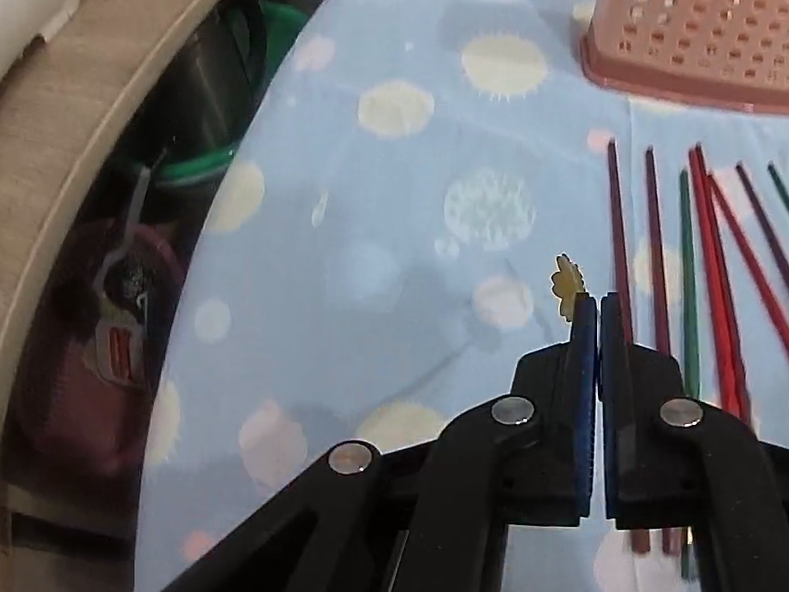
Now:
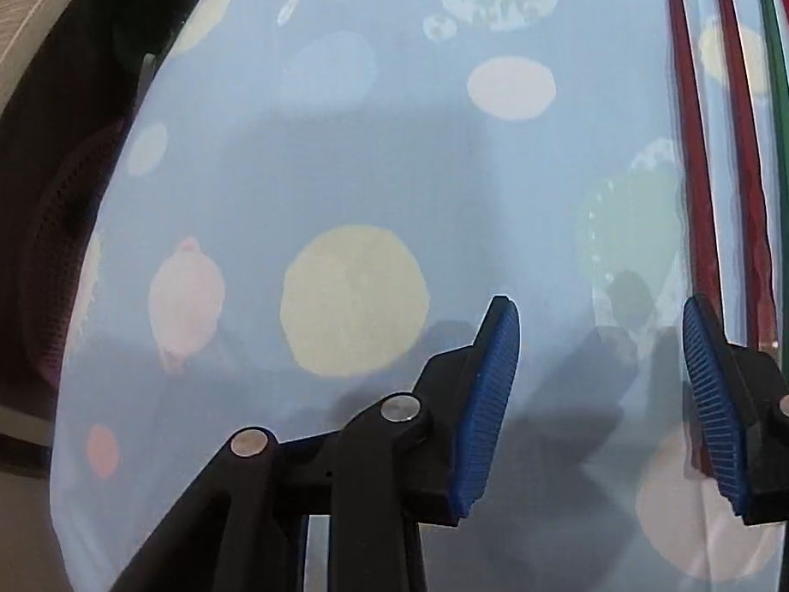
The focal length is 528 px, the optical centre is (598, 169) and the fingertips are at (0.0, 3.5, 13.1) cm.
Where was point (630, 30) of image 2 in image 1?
[583, 252]
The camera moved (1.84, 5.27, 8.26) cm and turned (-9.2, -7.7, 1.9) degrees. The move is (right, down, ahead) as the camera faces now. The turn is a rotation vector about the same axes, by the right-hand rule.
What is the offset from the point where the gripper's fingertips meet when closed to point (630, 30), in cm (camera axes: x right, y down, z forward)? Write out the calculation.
Match in image 1: (583, 252)
Lens distortion: small
With the camera's turn undone = (583, 252) rotated by (9.2, 7.7, -1.9) degrees = (655, 166)
Shift in y = 166 − 30 = 136 px
Pixels from centre = 166 − 169 = -3 px
Depth = (focal length × move down − pixels from centre × move ahead) / shift = (528 × 5.27 − (-3) × 8.26) / 136 = (2782.56 − (-24.78)) / 136 = 2807.34 / 136 = 20.6 cm
Right of the camera ≈ 1.3 cm
Down from the camera ≈ -5.6 cm
From the fingertips = (right, down, depth) − fingertips = (1.3, -5.6, 20.6) − (0.0, 3.5, 13.1) = (1.3, -9.1, 7.5) cm
Would the fingertips close on that exact spot? no
